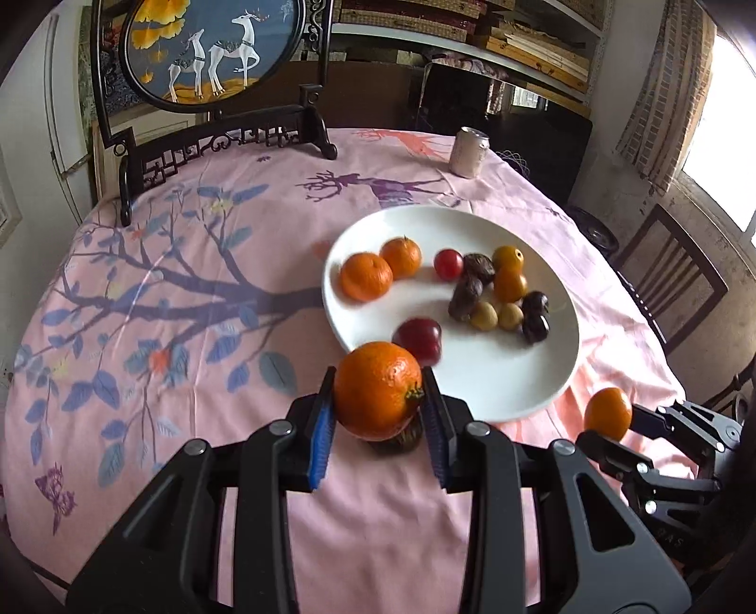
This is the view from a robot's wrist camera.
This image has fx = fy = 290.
Compared with the mandarin seen at (379, 380), does the red tomato seen at (447, 263) need the focus ring turned more toward minimum focus?
No

Is more or less of the white plate seen at (505, 378) found on the photo's left half than on its right half?
Less

Turned upside down by a half turn, would the image show the white plate seen at (505, 378) in its left half?
Yes

